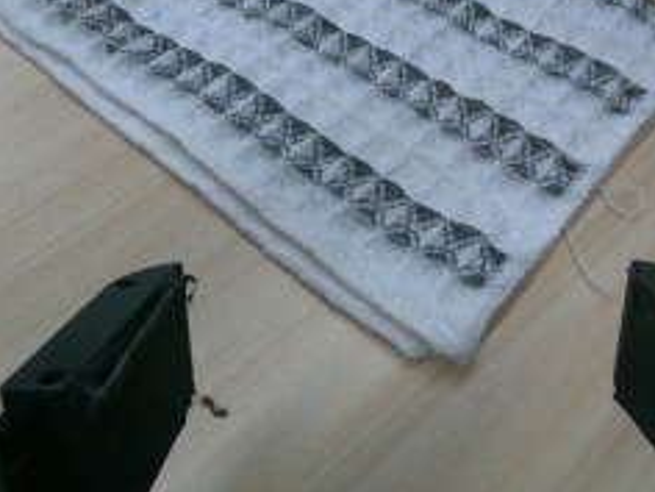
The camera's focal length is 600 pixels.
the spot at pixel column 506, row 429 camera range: 12.7 cm
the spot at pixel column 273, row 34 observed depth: 18.6 cm
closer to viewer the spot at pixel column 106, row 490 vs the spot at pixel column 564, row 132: The spot at pixel column 106, row 490
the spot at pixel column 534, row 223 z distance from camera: 15.1 cm
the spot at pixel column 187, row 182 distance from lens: 16.1 cm
